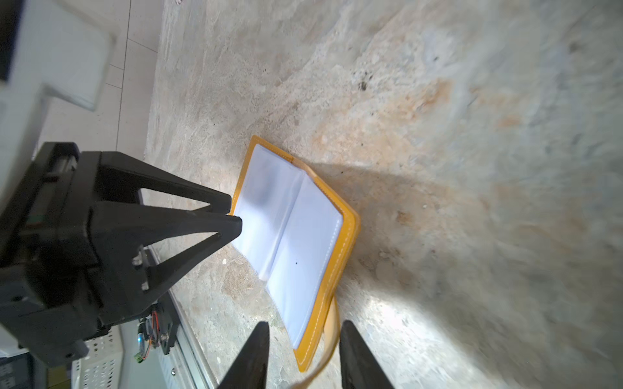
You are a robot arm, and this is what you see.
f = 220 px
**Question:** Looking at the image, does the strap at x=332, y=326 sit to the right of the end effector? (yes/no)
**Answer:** Yes

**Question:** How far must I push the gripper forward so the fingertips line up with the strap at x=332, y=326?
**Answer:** Only counting the approach direction, the strap at x=332, y=326 is forward of the fingertip plane by 3.5 centimetres.

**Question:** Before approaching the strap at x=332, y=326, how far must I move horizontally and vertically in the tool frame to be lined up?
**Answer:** To line the gripper up with the strap at x=332, y=326 in its own frame, it should move 2.0 centimetres to the right and 4.6 centimetres down.

